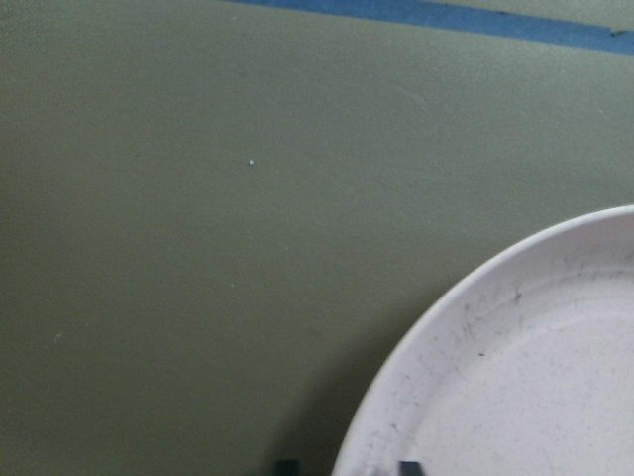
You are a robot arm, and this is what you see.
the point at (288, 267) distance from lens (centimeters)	16
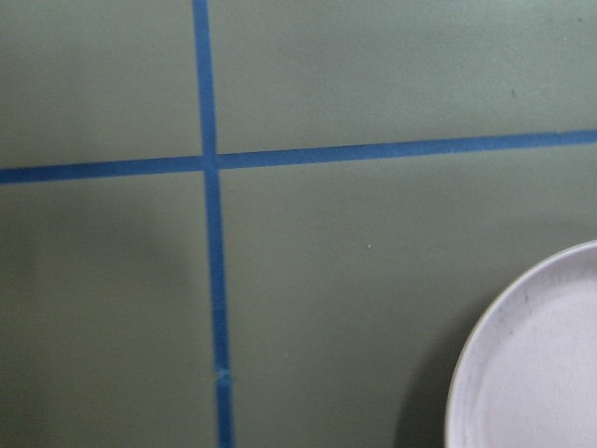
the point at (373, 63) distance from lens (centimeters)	28
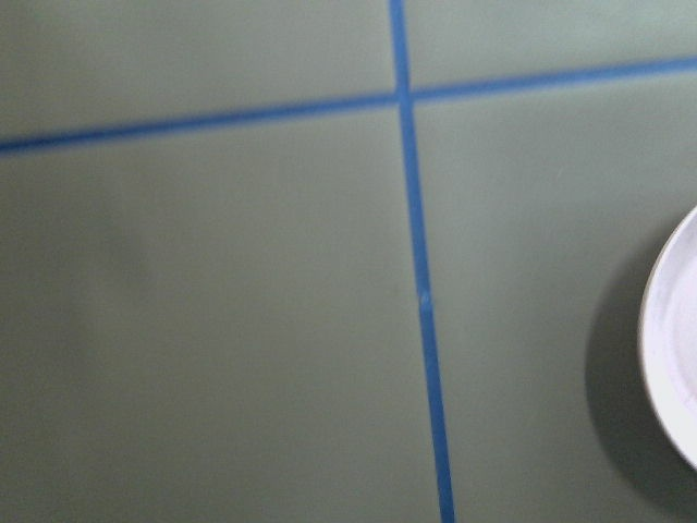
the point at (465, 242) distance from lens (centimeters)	34
